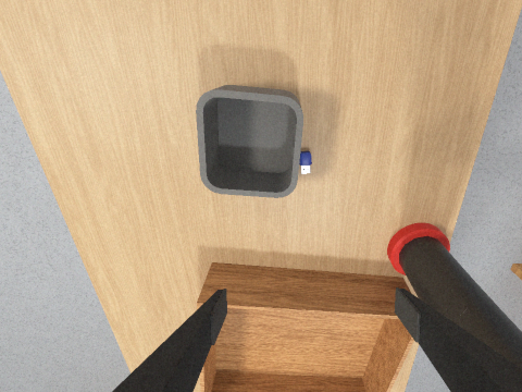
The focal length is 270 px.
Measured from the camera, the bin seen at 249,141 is 34.4 centimeters away.
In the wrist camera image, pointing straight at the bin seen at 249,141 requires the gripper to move up.
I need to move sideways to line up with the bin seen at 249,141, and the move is 6.0 centimeters to the left.
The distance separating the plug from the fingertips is 24.1 centimeters.
